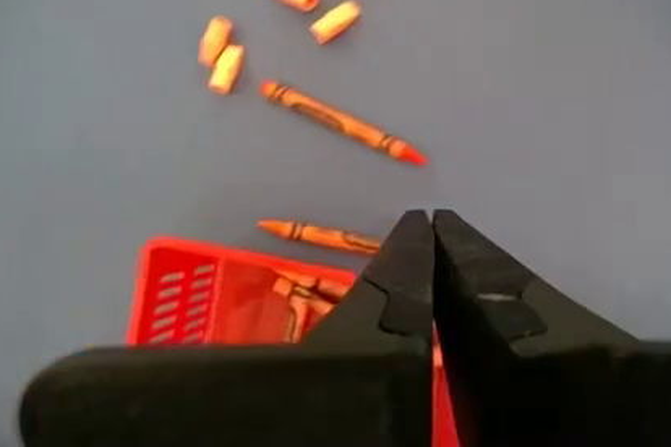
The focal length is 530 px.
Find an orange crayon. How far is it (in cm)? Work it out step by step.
Location: (284, 96)
Edge pixels: (263, 85), (425, 161)
Size in pixels = √((425 − 263)² + (161 − 85)²) = 179 px
Real size ≈ 9.0 cm
Distance from the camera = focal length × real size ÷ size in pixels = 530 × 9.0 ÷ 179 = 26.6 cm
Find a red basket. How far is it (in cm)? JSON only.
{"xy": [208, 302], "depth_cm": 27.0}
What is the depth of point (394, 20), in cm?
26.6
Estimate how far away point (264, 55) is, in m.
0.273
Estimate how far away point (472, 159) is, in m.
0.262
